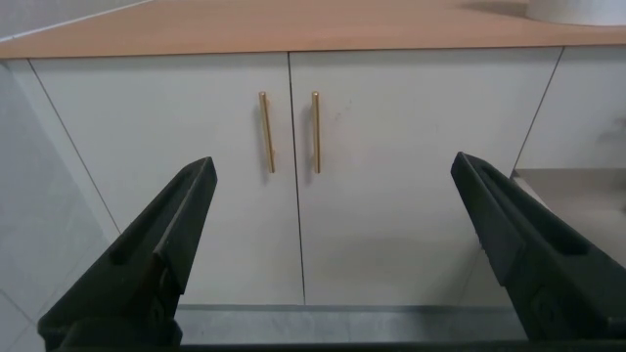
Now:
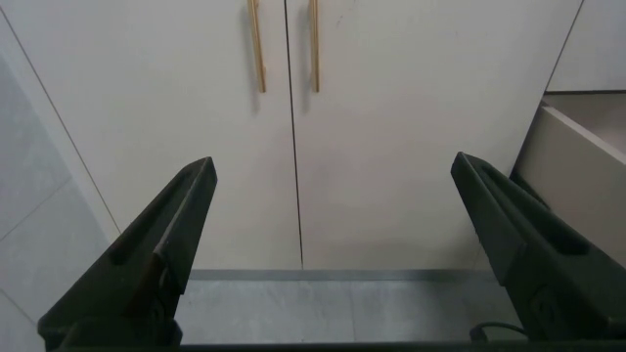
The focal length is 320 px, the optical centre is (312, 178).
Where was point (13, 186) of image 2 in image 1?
[56, 248]
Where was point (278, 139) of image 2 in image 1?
[284, 203]
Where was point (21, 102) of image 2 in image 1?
[62, 175]
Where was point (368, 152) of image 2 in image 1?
[362, 212]
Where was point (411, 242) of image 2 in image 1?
[402, 282]
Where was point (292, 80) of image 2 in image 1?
[297, 159]
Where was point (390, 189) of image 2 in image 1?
[383, 241]
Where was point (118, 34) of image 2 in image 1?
[148, 125]
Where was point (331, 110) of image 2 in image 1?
[330, 181]
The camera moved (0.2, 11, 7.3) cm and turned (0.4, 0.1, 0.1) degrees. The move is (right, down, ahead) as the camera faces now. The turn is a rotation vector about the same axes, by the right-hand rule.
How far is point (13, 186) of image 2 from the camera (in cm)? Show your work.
Match in image 1: (56, 248)
Lens distortion: small
With the camera's turn undone = (56, 248) rotated by (-0.4, -0.1, -0.1) degrees = (55, 251)
Parallax in y = 251 − 186 = 65 px
Pixels from centre = 251 − 178 = 73 px
Depth = (focal length × move down − pixels from centre × move ahead) ÷ parallax = (320 × 11 − 73 × 7.3) ÷ 65 = (3520 − 532.9) ÷ 65 = 2987.1 ÷ 65 = 46.0 cm
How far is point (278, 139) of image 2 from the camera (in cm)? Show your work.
Match in image 1: (284, 203)
Lens distortion: small
With the camera's turn undone = (284, 203) rotated by (-0.4, -0.1, -0.1) degrees = (283, 205)
Parallax in y = 205 − 139 = 66 px
Pixels from centre = 205 − 178 = 27 px
Depth = (focal length × move down − pixels from centre × move ahead) ÷ parallax = (320 × 11 − 27 × 7.3) ÷ 66 = (3520 − 197.1) ÷ 66 = 3322.9 ÷ 66 = 50.3 cm
